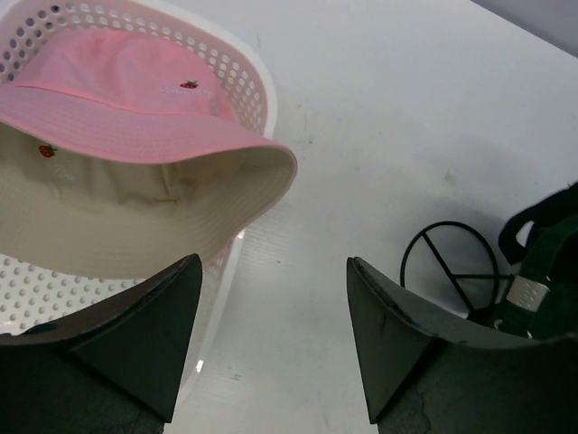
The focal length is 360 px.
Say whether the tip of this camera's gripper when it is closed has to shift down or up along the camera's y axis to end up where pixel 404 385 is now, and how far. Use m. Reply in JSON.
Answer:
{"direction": "down", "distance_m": 0.019}

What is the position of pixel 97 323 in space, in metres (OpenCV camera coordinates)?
(-0.042, 0.022, 0.078)

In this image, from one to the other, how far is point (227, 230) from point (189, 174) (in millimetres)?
89

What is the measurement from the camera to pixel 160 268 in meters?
0.354

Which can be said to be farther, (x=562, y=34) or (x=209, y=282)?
(x=562, y=34)

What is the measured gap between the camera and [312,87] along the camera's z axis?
0.427m

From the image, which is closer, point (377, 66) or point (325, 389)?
point (325, 389)

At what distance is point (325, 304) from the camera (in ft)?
1.340

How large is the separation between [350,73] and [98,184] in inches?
12.51

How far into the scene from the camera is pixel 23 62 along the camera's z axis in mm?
306

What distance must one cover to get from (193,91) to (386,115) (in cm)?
25.9

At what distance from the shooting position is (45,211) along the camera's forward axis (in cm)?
33.2

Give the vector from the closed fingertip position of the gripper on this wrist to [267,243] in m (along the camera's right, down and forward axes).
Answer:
(-0.017, 0.008, 0.249)

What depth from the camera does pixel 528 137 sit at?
498 millimetres

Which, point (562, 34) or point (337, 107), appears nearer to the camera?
point (337, 107)

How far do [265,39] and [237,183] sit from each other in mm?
211

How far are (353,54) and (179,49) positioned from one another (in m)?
0.229

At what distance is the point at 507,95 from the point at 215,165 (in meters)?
0.428

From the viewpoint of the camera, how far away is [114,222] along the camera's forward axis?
351mm

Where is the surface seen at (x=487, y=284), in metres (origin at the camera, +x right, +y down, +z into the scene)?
(0.262, 0.083, 0.461)

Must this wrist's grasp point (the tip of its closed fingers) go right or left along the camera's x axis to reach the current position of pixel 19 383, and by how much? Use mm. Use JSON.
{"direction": "left", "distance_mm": 35}

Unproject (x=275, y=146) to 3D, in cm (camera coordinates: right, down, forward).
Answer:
(-0.7, -5.0, 23.7)

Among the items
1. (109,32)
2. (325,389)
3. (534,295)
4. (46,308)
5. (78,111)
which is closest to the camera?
(78,111)

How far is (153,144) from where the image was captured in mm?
212

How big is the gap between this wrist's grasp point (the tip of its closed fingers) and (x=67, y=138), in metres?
0.138

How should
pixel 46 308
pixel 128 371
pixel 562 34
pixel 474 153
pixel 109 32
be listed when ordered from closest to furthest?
pixel 128 371 < pixel 109 32 < pixel 46 308 < pixel 474 153 < pixel 562 34

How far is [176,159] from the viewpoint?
0.204 m
